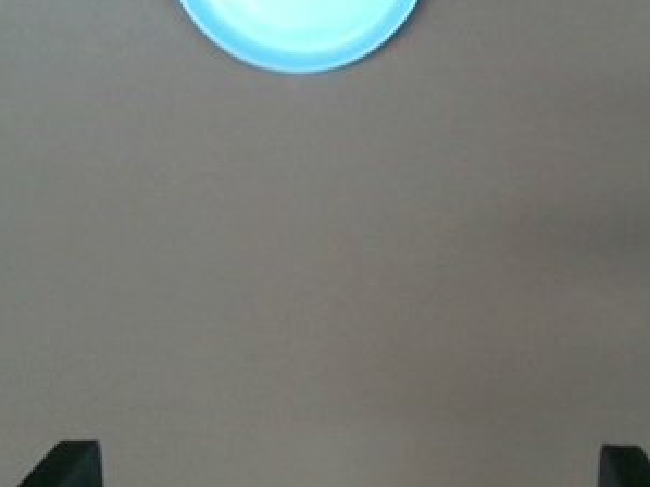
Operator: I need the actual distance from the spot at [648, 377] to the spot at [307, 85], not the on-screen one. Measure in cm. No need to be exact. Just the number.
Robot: 34
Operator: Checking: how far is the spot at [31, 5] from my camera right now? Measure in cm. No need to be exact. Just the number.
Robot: 61
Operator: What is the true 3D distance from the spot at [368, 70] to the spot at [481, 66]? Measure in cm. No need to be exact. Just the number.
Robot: 8
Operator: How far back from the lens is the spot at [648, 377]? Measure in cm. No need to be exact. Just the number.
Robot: 63
